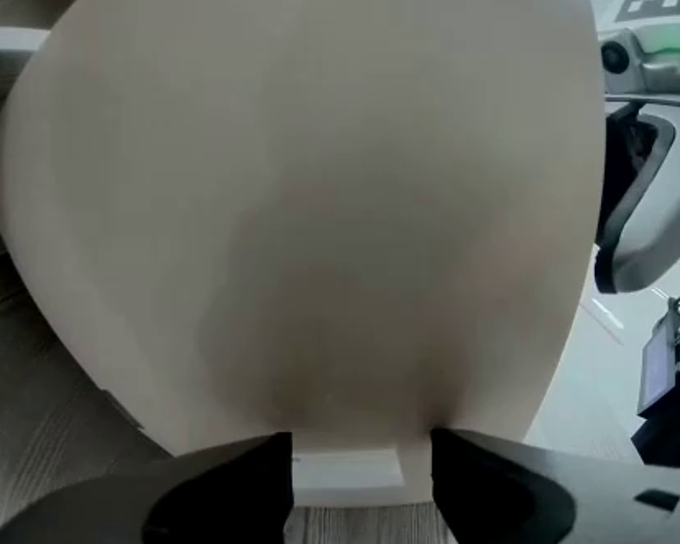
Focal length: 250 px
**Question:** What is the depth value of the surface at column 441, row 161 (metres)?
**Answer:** The surface at column 441, row 161 sits about 0.048 metres away.

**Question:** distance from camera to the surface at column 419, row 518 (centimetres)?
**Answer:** Looks like 13.0 centimetres.

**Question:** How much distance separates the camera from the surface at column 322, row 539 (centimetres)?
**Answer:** The surface at column 322, row 539 sits about 13.2 centimetres away.

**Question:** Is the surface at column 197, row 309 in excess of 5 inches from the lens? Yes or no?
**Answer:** no

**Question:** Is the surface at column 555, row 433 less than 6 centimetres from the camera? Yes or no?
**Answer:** no

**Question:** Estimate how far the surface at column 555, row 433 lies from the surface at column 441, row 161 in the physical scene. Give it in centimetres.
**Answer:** I'd say 25.6 centimetres.

